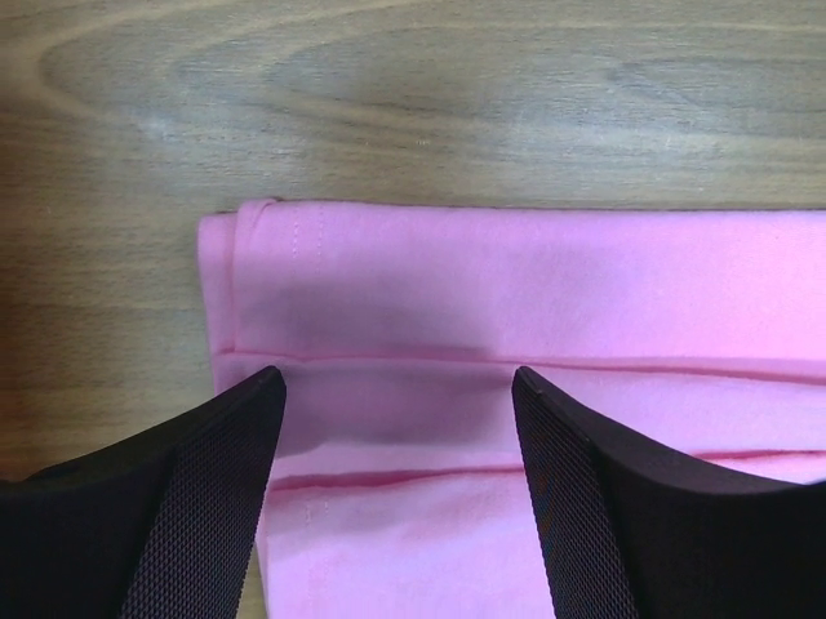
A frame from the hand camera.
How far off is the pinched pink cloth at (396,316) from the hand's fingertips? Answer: It measures 1.9 cm.
